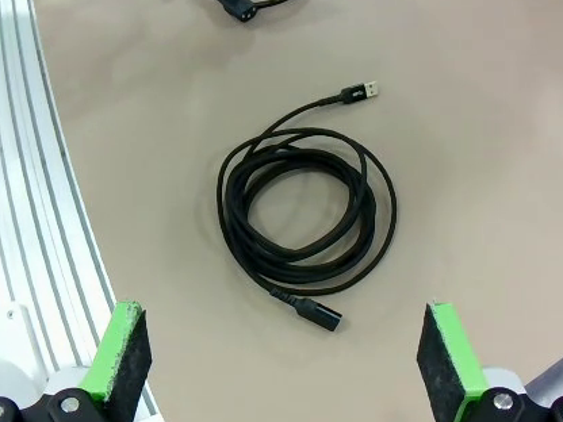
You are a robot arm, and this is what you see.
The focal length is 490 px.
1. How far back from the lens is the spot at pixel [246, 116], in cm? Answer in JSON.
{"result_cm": 43.2}
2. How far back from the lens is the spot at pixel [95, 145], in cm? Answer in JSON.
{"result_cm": 42.8}
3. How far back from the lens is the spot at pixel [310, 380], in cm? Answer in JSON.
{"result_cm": 35.0}
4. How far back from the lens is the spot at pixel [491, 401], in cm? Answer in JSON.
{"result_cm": 9.3}
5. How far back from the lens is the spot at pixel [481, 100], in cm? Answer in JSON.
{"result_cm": 43.0}
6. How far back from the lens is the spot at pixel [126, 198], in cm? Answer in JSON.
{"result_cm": 40.9}
